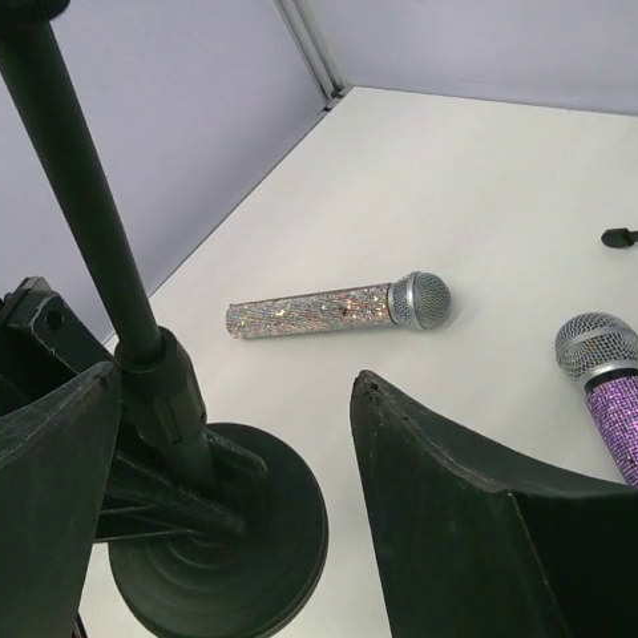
Q1. What's the z-distance of the purple glitter microphone at (596, 346) from the camera? Round it.
A1. It's about 34 cm away.

Q2. does the gripper need to shift left to line up with the black tripod stand at (194, 581)
A2. yep

Q3. What distance is the black pole at (25, 53) from the robot's fingertips? Round it.
A3. Estimated at 9 cm.

Q4. Give the lateral move that would center the gripper on the silver glitter microphone at (414, 302). Round it.
A4. About 15 cm right, I think.

Q5. How far do I need to slide sideways to line up with the purple glitter microphone at (596, 346)? Round it.
A5. Should be 24 cm right.

